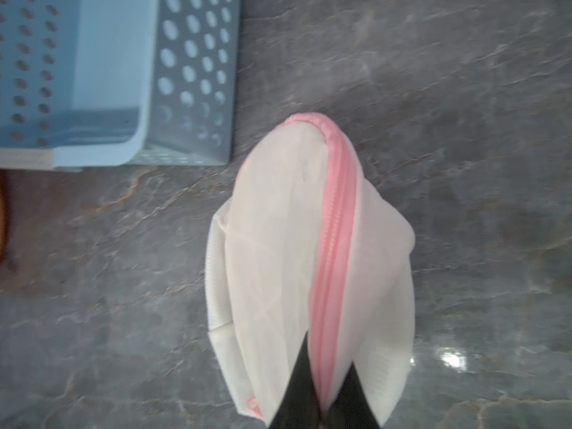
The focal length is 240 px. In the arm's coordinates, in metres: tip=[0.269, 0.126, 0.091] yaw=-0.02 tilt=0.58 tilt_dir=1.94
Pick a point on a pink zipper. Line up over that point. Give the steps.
Pink zipper: pixel (323, 361)
Spot straight below the gripper: (350, 290)
Offset right in the picture: about 0.008 m, after correcting for the viewing angle (in raw pixels, the point is left of the landing spot)
Offset up in the picture: about 0.010 m, after correcting for the viewing angle (in raw pixels, the point is below the landing spot)
Picture right, in the arm's axes = (cos(yaw), sin(yaw)) = (cos(-0.02), sin(-0.02)) = (1.000, -0.020)
Picture up, in the arm's axes = (-sin(yaw), cos(yaw)) = (0.020, 1.000)
Move = offset right * picture right + offset up * picture up = 0.008 * (1.000, -0.020) + 0.010 * (0.020, 1.000) = (0.008, 0.010) m
Target = tip + move = (0.269, 0.126) + (0.008, 0.010) = (0.277, 0.136) m
Distance to move = sqrt(0.008^2 + 0.010^2) = 0.013 m
Lined up to begin with (within 0.02 m)? 0.013 < 0.02, so yes
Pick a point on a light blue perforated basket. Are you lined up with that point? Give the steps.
Light blue perforated basket: pixel (105, 81)
Spot straight below the gripper: (350, 290)
Offset right in the picture: about -0.242 m
Offset up in the picture: about 0.176 m
Picture right, in the arm's axes = (cos(yaw), sin(yaw)) = (cos(-0.02), sin(-0.02)) = (1.000, -0.020)
Picture up, in the arm's axes = (-sin(yaw), cos(yaw)) = (0.020, 1.000)
Move = offset right * picture right + offset up * picture up = -0.242 * (1.000, -0.020) + 0.176 * (0.020, 1.000) = (-0.238, 0.181) m
Target = tip + move = (0.269, 0.126) + (-0.238, 0.181) = (0.031, 0.307) m
Distance to move = sqrt((-0.238)^2 + 0.181^2) = 0.299 m
Lined up (within 0.02 m)? 0.299 >= 0.02, so no
